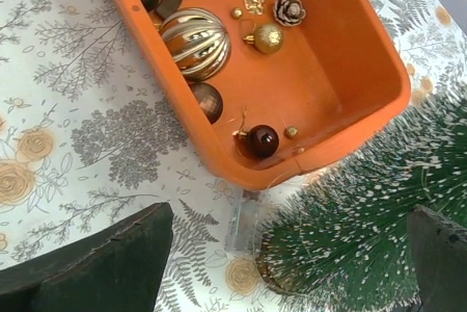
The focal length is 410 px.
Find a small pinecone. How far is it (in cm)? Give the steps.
Location: (289, 10)
Edge pixels: (278, 21), (299, 0)
Apparent size = sqrt((299 - 278)^2 + (21 - 0)^2) = 30 px
Actual size ≈ 3.7 cm
Distance from the camera = focal length * actual size / apparent size = 410 * 3.7 / 30 = 50.6 cm
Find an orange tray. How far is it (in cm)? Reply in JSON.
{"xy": [335, 83], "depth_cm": 55.1}
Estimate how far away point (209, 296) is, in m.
0.410
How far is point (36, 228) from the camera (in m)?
0.354
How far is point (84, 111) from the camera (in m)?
0.401
